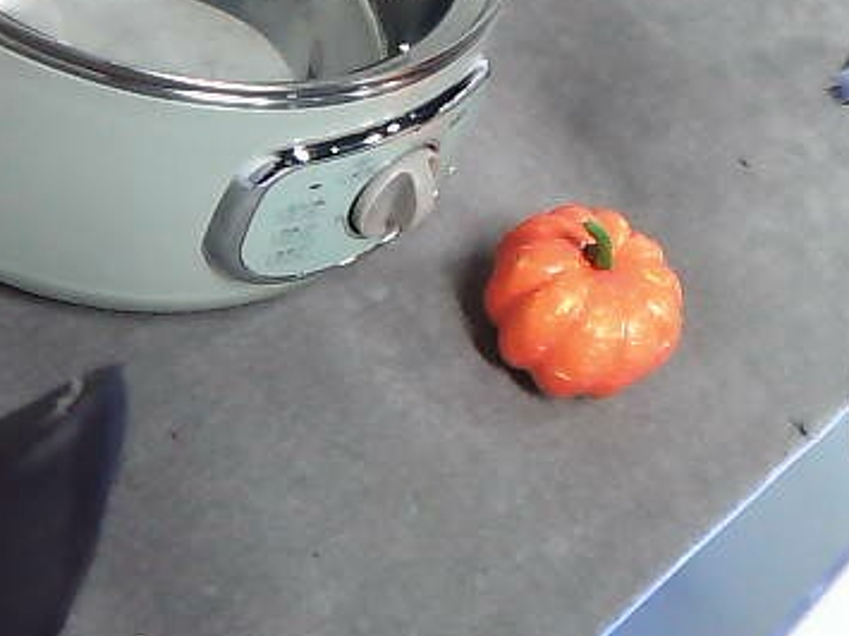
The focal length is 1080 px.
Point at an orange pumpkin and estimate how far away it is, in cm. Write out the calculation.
Position in the image: (582, 300)
Edge pixels: (539, 216), (624, 385)
Span in the image = √((624 - 539)² + (385 - 216)²) = 189 px
True span ≈ 7.7 cm
Distance = focal length · true span / span in the image = 1080 · 7.7 / 189 = 44.0 cm
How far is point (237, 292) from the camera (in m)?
0.398
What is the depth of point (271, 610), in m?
0.363
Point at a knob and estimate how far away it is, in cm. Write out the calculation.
Position in the image: (395, 199)
Edge pixels: (354, 231), (437, 169)
Span in the image = √((437 - 354)² + (231 - 169)²) = 104 px
True span ≈ 3.6 cm
Distance = focal length · true span / span in the image = 1080 · 3.6 / 104 = 37.4 cm
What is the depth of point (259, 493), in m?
0.386
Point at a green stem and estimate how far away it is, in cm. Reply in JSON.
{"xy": [599, 252], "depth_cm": 44.3}
